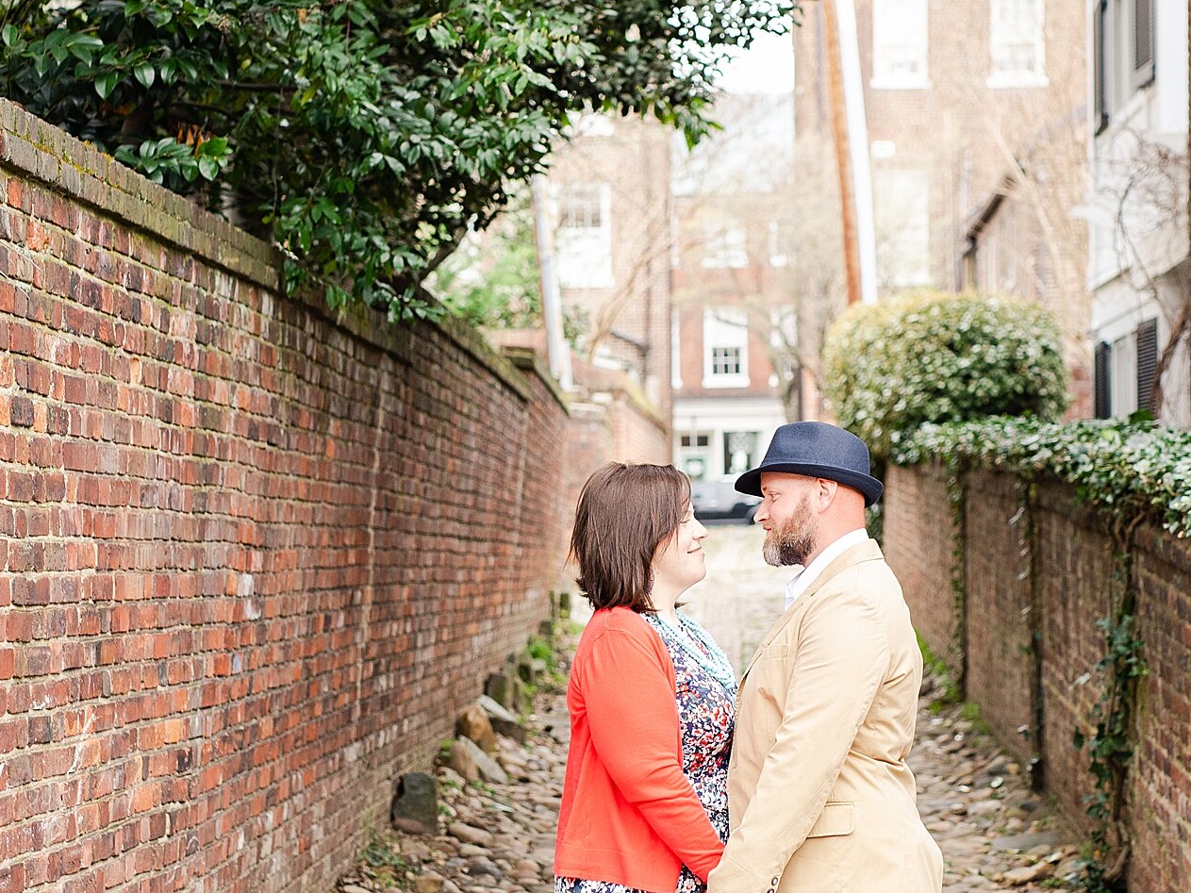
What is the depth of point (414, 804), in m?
9.961
